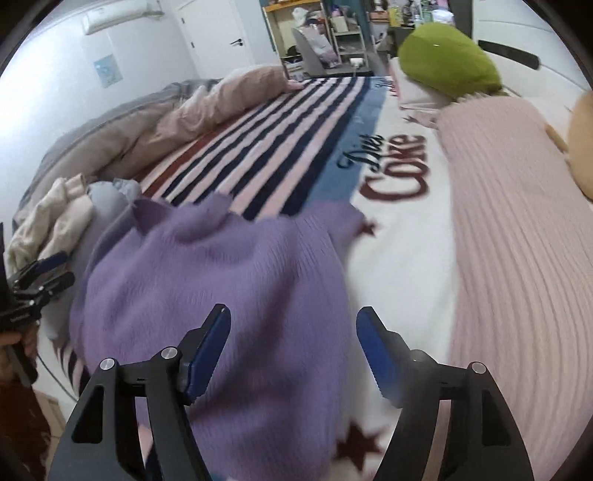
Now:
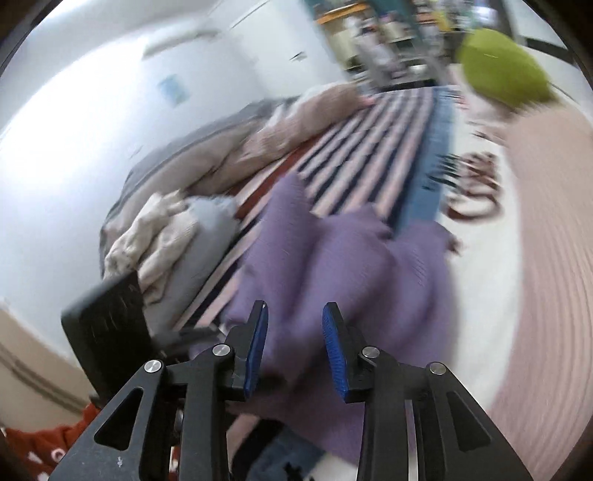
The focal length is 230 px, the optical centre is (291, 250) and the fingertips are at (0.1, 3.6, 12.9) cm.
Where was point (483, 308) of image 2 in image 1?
[404, 297]
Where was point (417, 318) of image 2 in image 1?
[311, 309]
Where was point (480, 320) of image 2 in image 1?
[401, 311]
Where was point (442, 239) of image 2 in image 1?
[352, 220]
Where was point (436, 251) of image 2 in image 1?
[344, 234]
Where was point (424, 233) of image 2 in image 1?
[331, 211]
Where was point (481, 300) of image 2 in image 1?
[401, 287]
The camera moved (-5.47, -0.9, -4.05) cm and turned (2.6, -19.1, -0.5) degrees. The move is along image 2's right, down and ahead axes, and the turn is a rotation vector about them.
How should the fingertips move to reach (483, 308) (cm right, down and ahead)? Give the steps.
In image 1: (404, 297)
Lens distortion: too large to triangulate
Depth by eye ~ 19.4 cm
Right of the camera ~ 22.8 cm
Down from the camera ~ 6.9 cm
Offset = (right, down, depth) - fingertips = (22.8, 6.9, 19.4) - (0.1, 3.6, 12.9) = (22.7, 3.3, 6.5) cm
Between the fingers? no
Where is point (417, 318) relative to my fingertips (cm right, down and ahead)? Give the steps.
In image 1: (311, 309)
Lens distortion: too large to triangulate
Depth by eye ~ 19.0 cm
Right of the camera ~ 12.2 cm
Down from the camera ~ 6.6 cm
Offset = (right, down, depth) - fingertips = (12.2, 6.6, 19.0) - (0.1, 3.6, 12.9) = (12.1, 3.0, 6.1) cm
Between the fingers? no
